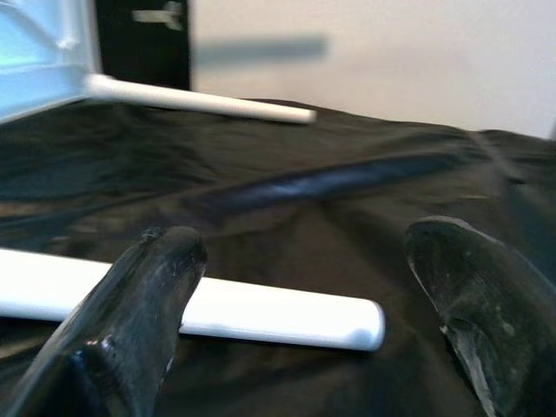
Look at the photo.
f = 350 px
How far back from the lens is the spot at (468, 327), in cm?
7.4
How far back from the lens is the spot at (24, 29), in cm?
42.8
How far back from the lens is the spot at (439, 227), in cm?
8.7
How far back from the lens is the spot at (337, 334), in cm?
17.9
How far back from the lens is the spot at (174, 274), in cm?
7.9
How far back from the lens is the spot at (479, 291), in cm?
7.2
